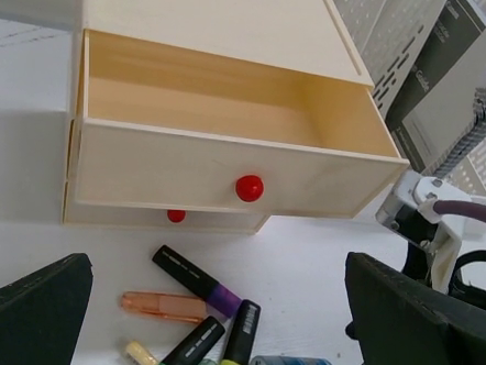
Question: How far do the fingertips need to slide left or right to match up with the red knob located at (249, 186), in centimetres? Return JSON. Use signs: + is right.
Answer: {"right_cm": 2}

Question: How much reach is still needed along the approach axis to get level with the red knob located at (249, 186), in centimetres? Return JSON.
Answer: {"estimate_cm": 11}

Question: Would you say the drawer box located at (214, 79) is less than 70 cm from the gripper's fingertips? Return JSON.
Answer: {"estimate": true}

